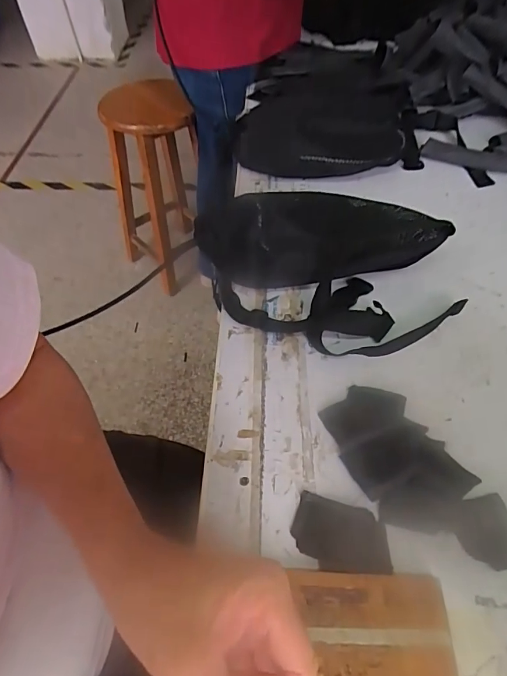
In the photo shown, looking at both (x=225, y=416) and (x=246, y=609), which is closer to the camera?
(x=246, y=609)

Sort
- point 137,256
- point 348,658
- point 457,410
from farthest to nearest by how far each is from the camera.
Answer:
point 137,256, point 457,410, point 348,658

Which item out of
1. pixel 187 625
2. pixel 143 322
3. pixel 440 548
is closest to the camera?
pixel 187 625

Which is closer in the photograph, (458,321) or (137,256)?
(458,321)

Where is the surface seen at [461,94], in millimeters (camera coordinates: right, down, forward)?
(347, -405, 708)

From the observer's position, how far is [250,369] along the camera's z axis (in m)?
0.446

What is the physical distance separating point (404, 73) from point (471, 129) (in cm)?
15.8

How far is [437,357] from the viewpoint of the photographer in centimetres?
45.4

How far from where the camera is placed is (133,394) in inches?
53.36

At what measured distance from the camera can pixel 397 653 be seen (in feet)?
0.950

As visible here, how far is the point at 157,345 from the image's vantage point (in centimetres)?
146.2

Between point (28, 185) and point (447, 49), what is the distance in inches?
91.21

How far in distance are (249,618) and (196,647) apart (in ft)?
0.084

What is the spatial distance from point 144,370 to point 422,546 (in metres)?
1.169

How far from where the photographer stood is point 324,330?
0.449 meters

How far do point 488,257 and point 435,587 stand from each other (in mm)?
398

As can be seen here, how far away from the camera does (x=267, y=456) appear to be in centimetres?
39.0

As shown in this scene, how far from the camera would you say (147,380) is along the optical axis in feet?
4.467

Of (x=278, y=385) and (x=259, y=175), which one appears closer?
(x=278, y=385)

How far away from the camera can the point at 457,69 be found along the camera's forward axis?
723 mm

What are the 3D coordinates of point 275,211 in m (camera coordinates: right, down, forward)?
(0.026, -0.144, 0.484)

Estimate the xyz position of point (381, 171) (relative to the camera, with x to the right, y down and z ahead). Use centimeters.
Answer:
(20.0, -26.0, 66.2)

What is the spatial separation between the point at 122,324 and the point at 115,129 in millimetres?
640
